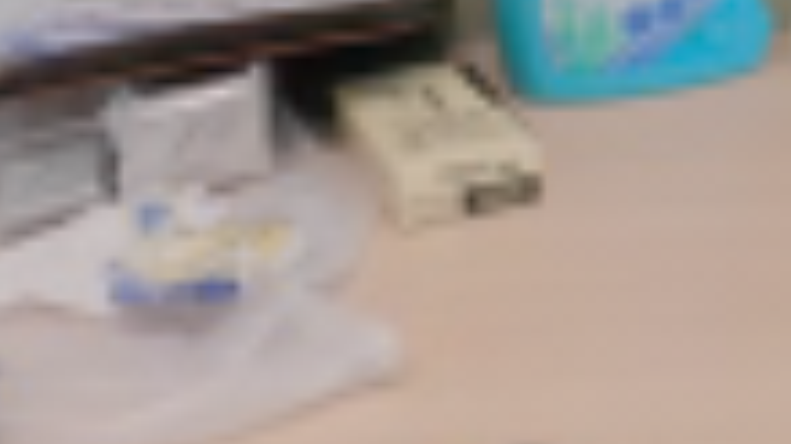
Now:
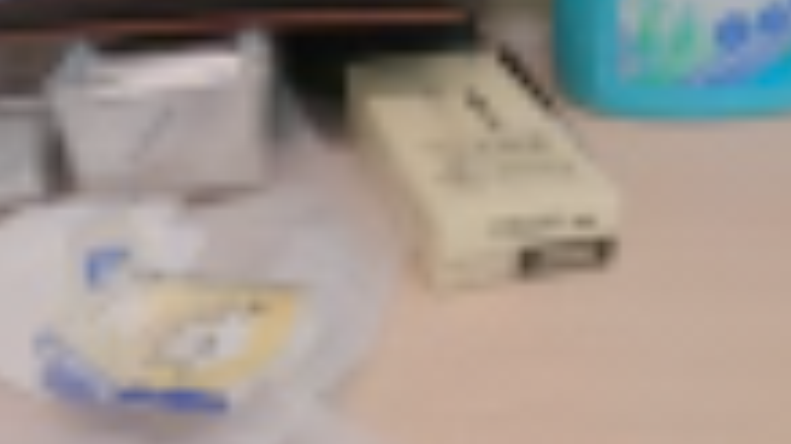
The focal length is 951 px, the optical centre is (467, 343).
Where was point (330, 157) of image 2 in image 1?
[324, 155]
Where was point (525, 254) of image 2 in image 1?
[468, 195]
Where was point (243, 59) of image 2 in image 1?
[250, 82]
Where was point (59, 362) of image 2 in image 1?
[120, 280]
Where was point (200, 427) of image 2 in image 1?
[223, 313]
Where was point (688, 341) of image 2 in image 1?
[596, 240]
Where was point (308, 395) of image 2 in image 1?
[300, 286]
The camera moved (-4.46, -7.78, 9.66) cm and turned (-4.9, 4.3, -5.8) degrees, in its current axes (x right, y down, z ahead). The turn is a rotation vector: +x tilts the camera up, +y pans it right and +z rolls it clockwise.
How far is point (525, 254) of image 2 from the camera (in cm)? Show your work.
In image 1: (468, 195)
Lens distortion: small
Corrected for the turn = (468, 195) rotated by (4.9, -4.3, 5.8) degrees = (415, 107)
Disparity in y = 107 - 254 = -147 px
Pixels from centre = 107 - 343 = -236 px
Depth = (focal length × move down - pixels from centre × move ahead) / disparity = (951 × (-7.78) - (-236) × 9.66) / (-147) = (-7398.78 - (-2279.76)) / (-147) = -5119.02 / (-147) = 34.8 cm
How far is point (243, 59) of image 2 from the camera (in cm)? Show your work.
In image 1: (250, 82)
Lens distortion: too large to triangulate
Depth by eye ≈ 35.8 cm
